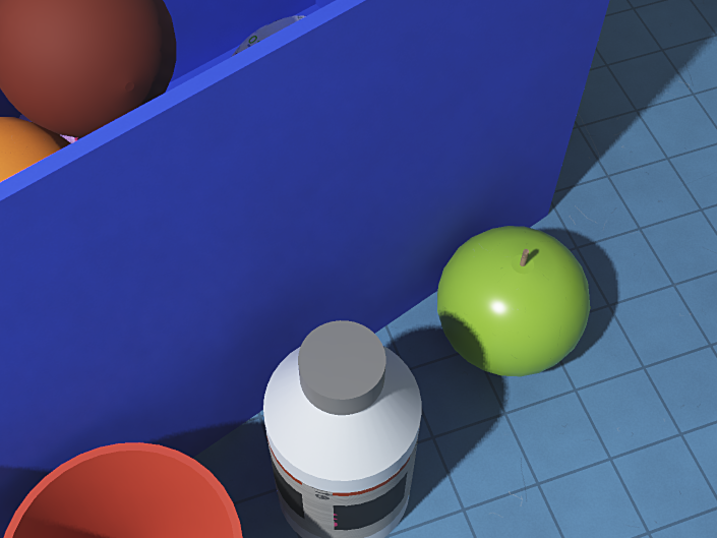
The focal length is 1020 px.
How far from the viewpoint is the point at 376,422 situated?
0.359 metres

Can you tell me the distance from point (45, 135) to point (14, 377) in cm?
9.2

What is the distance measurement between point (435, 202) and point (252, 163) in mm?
127

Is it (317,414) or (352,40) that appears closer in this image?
(352,40)

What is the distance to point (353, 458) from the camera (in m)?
0.360

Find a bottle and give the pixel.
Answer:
(343,436)

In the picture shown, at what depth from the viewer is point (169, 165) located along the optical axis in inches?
11.74

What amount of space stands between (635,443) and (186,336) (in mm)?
215

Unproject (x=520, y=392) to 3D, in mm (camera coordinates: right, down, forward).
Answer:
(75, 57, 477)

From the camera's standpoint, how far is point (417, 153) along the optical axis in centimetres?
39.1

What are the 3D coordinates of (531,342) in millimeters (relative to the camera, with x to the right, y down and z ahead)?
(74, 31, 437)

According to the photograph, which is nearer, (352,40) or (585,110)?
(352,40)

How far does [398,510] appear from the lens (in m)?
0.424

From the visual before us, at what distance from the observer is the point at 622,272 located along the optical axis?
1.681ft

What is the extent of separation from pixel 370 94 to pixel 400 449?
127 mm

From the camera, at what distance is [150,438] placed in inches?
16.43

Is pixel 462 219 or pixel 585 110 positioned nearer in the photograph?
pixel 462 219

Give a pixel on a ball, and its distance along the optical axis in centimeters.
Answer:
(80, 43), 33.8 centimeters

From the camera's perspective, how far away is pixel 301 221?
37.1cm
